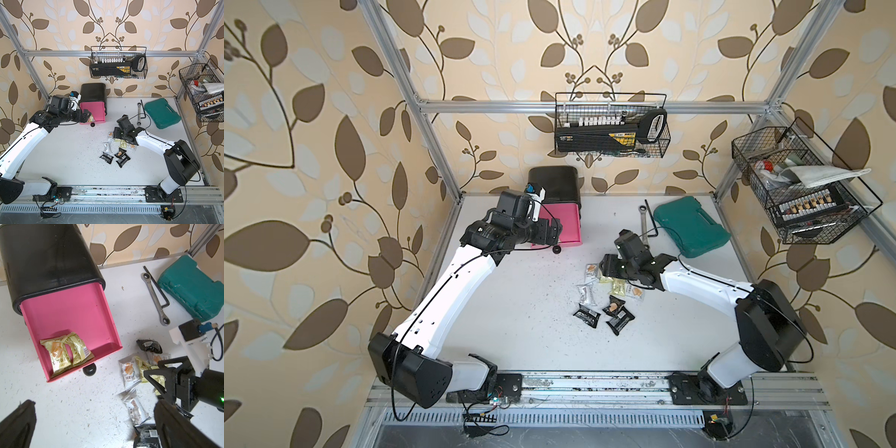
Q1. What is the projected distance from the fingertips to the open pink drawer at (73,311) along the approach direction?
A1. 22.3 centimeters

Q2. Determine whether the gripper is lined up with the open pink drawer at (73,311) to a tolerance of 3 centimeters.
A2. No

